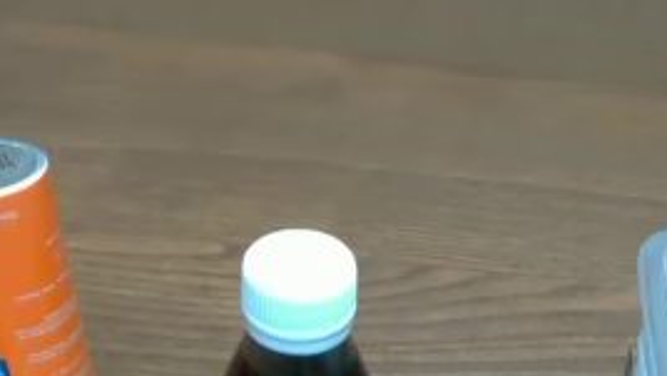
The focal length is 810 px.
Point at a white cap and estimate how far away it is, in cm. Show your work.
Position in the image: (299, 292)
Opposite edges: (299, 230), (299, 352)
Size in the image = 352 - 230 = 122 px
True size: about 3.3 cm
Distance = focal length * true size / size in the image = 810 * 3.3 / 122 = 21.9 cm
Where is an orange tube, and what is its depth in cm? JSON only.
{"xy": [13, 344], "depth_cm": 19.8}
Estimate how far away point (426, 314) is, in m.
0.372
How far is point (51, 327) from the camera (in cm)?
20.2
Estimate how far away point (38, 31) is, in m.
0.562
